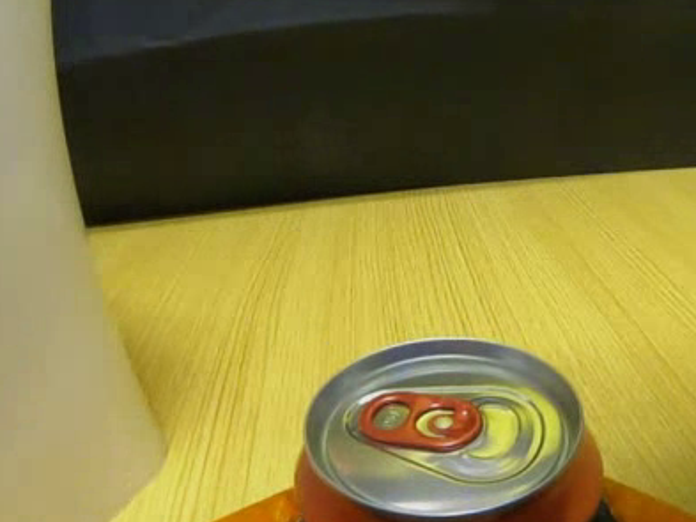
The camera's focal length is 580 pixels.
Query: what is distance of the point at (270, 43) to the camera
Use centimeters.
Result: 41.2 cm from the camera.
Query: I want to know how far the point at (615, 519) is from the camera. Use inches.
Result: Close to 4.0 in.
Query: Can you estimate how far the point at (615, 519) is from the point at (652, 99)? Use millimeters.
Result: Just about 481 mm.
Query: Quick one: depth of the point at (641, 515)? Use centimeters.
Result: It's about 10.1 cm away.
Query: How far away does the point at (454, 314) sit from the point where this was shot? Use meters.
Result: It's 0.321 m away.
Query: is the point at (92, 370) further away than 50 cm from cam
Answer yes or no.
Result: No.
